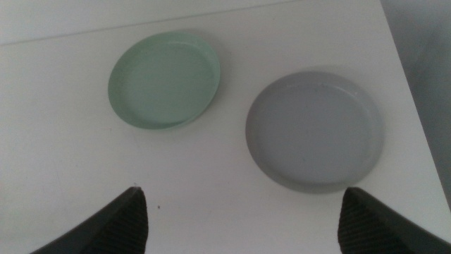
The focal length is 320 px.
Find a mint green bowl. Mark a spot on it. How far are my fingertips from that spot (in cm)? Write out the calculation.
Where the fingertips would meet: at (243, 211), depth ≈ 11.9 cm
Mint green bowl: at (164, 80), depth ≈ 54.7 cm
Ahead = object depth − fingertip depth = 54.7 − 11.9 = 42.8 cm
Right of the fingertips ≈ -11.1 cm
Down from the fingertips ≈ -11.0 cm
Distance = √(ahead² + right² + down²) = √(42.8² + (-11.1)² + (-11.0)²) = 45.6 cm
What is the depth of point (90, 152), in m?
0.50
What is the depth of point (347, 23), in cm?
54.4
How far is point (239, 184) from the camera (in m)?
0.45
